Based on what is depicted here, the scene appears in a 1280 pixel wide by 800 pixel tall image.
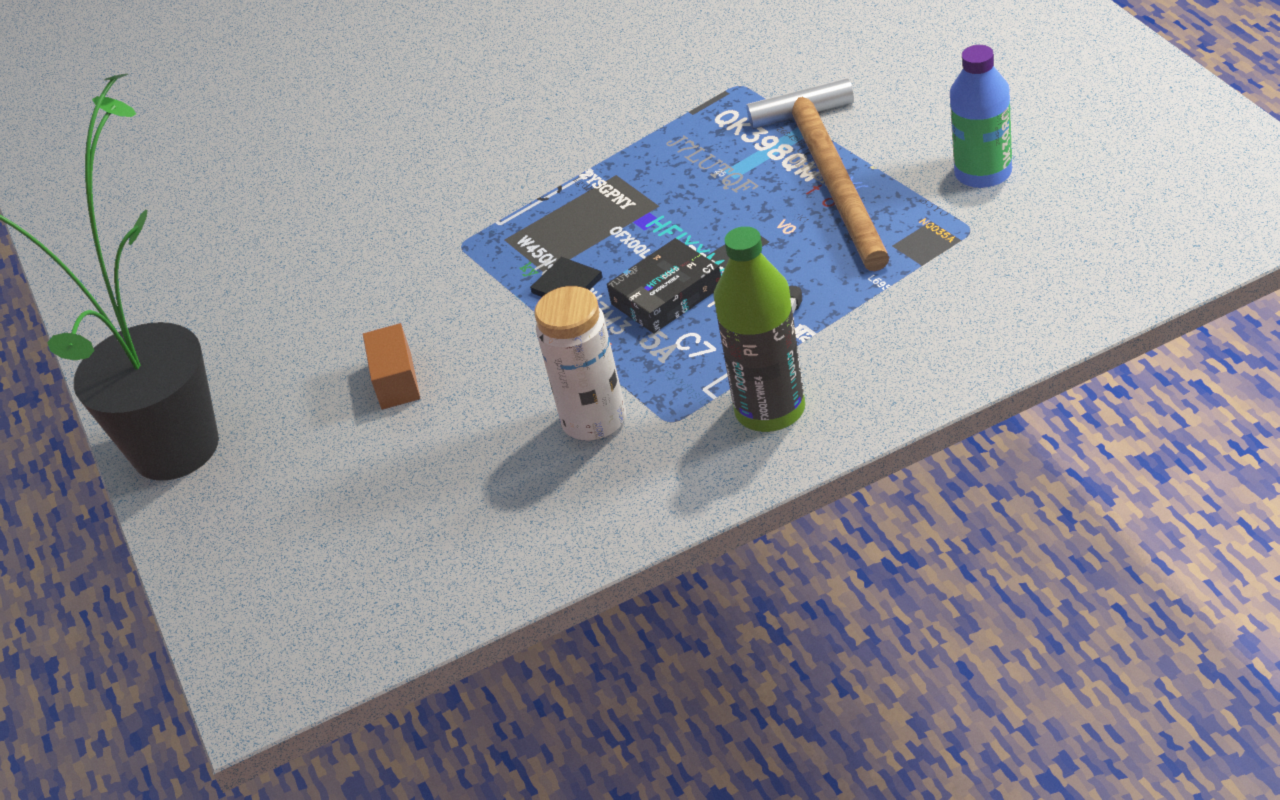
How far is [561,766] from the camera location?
2424mm

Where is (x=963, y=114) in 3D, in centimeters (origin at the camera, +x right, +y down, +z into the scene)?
(31.0, -27.4, 183.6)

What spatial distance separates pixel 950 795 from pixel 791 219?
79.8cm

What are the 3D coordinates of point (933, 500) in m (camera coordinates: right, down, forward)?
(0.405, 0.139, 2.643)

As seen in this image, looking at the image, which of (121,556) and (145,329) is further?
(121,556)

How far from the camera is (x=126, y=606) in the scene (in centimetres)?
274.8

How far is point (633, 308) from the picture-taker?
1816 mm

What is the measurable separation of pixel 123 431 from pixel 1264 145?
111.6 cm

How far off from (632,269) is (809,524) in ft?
2.928

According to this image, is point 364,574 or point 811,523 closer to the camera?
point 364,574

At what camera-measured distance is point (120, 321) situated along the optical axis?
169.9 cm

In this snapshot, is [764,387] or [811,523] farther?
[811,523]

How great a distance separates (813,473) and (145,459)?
610 millimetres

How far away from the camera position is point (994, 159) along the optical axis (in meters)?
1.867

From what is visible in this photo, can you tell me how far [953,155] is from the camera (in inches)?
74.60

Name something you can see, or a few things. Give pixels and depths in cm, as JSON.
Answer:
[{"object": "tile", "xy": [566, 277], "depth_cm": 188.1}, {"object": "bottle", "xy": [980, 120], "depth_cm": 183.3}]

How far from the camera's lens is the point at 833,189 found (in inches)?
74.50

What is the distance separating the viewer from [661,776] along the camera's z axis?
2388 millimetres
